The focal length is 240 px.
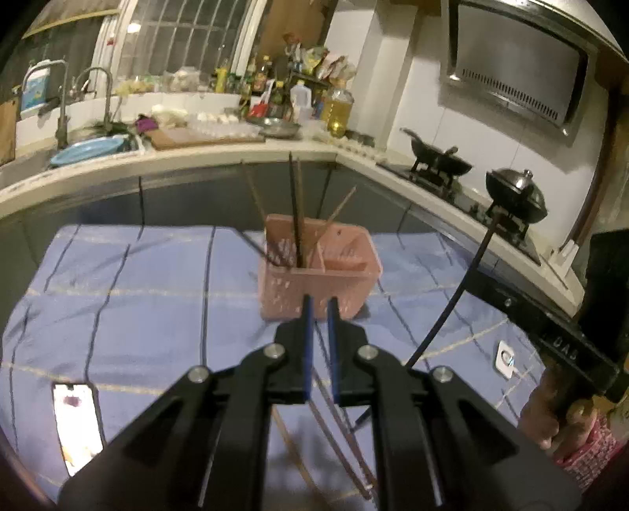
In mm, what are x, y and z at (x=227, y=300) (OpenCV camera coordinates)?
(-135, 77, 336)

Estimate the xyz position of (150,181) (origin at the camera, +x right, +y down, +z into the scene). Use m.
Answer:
(-0.429, -0.172, 0.494)

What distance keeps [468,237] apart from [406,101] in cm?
92.6

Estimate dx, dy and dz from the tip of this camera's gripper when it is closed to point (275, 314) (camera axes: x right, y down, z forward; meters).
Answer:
(-0.060, 0.058, 0.200)

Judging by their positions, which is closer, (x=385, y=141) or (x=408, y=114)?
(x=408, y=114)

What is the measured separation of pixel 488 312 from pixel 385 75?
4.214 feet

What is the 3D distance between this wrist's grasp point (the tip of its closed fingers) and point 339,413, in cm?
20.7

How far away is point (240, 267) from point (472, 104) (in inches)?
51.93

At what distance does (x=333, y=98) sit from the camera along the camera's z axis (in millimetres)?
1005

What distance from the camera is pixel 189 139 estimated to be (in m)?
0.597

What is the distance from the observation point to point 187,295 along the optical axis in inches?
12.53

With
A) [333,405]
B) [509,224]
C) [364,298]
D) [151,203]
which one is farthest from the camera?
[509,224]

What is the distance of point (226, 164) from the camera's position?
633mm

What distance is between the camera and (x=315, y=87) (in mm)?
1077

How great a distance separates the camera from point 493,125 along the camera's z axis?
876mm

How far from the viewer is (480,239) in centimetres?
65.4

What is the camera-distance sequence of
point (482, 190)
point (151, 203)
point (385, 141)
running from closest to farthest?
point (151, 203), point (482, 190), point (385, 141)

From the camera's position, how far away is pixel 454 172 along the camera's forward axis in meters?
0.860

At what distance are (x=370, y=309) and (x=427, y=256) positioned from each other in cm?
30.4

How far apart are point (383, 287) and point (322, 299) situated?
190 millimetres

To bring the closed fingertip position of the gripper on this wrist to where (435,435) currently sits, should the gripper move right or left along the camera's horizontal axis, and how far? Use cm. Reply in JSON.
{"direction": "right", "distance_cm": 3.4}

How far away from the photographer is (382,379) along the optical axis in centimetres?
6.5

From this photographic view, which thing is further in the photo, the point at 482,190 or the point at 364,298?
the point at 482,190

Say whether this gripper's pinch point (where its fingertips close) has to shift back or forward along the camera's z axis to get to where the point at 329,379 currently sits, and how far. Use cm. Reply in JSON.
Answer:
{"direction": "forward", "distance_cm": 15.5}

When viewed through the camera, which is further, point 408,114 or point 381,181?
point 408,114

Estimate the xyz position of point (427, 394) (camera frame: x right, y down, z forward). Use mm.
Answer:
(35, 47, 62)

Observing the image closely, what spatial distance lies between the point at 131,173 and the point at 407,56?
140.8cm
